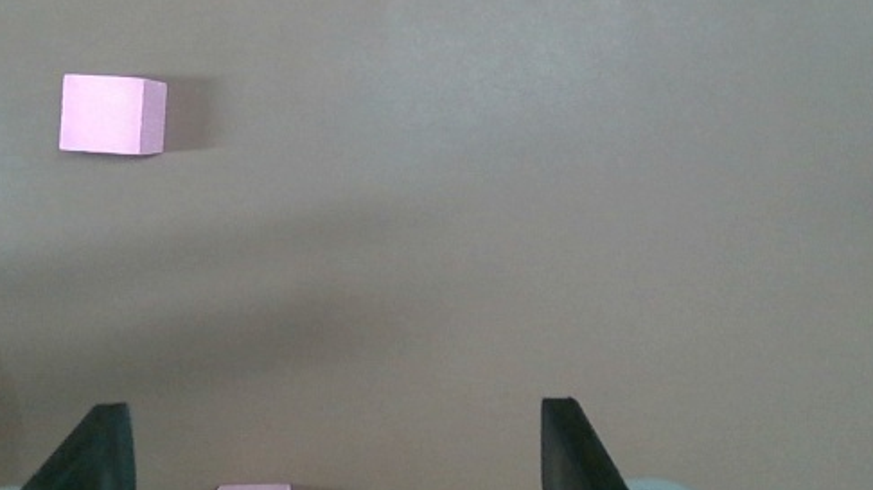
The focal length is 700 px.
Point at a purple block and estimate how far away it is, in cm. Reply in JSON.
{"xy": [112, 113], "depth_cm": 53.0}
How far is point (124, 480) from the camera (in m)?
0.14
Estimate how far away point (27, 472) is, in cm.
60.5
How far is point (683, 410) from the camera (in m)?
0.59
